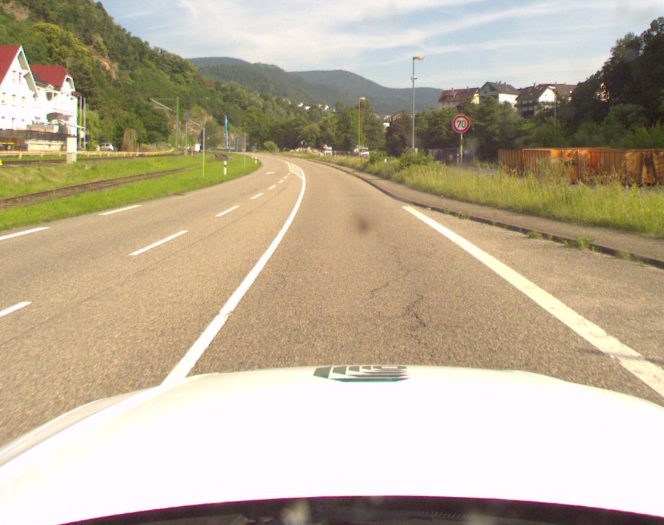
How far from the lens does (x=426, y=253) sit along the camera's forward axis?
914 centimetres

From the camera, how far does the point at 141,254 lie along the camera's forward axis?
9875mm

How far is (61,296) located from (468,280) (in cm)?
485

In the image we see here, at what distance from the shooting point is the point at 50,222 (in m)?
14.8

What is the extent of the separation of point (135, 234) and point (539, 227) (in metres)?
8.44

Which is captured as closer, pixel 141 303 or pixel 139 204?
pixel 141 303

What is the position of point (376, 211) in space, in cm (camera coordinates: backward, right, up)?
(-1621, 131, 145)

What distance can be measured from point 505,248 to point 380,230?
3.36m

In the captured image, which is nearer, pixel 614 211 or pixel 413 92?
pixel 614 211

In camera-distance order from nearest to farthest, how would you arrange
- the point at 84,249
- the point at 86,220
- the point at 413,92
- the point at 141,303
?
the point at 141,303 < the point at 84,249 < the point at 86,220 < the point at 413,92

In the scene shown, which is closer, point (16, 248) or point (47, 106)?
point (16, 248)

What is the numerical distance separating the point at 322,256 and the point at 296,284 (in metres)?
2.06

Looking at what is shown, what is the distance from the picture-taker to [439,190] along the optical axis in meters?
19.9

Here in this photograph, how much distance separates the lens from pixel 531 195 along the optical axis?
45.5 ft

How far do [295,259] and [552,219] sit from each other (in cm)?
621

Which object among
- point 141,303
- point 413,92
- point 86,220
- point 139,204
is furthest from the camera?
point 413,92

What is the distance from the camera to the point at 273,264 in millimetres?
8644

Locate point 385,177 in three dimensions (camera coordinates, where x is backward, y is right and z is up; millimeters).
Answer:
(-34932, 3343, 5224)

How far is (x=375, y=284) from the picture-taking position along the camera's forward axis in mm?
7124

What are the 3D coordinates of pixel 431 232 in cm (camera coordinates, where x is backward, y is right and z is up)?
(-1157, 204, 62)

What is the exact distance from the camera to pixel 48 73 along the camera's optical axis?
73.6 m

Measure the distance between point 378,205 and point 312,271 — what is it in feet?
34.3

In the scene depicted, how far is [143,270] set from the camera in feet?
27.6
